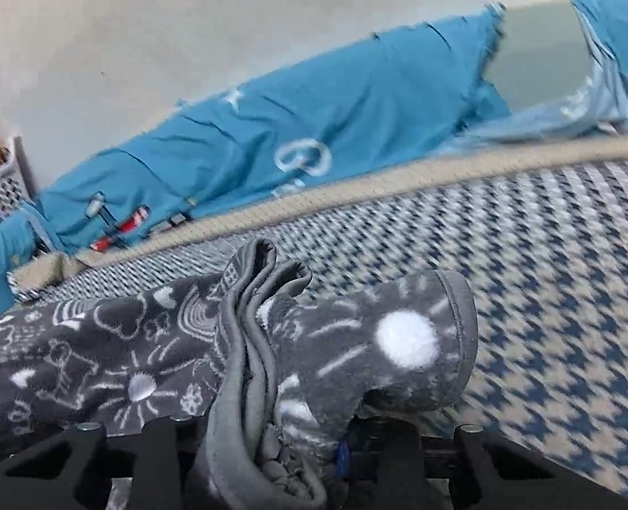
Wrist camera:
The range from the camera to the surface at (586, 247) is 10.5 in.
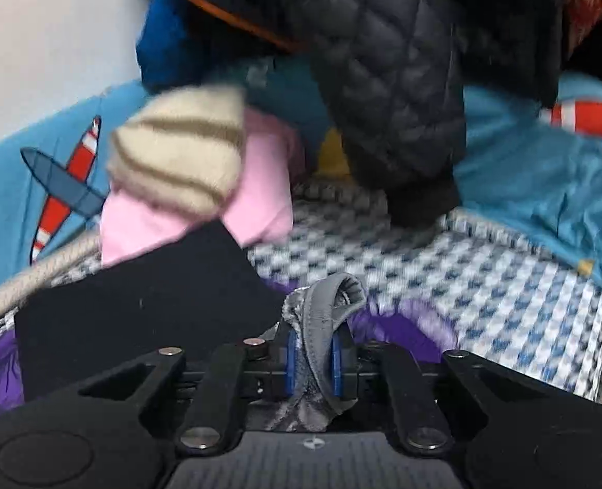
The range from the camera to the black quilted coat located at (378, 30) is 10.0 in.
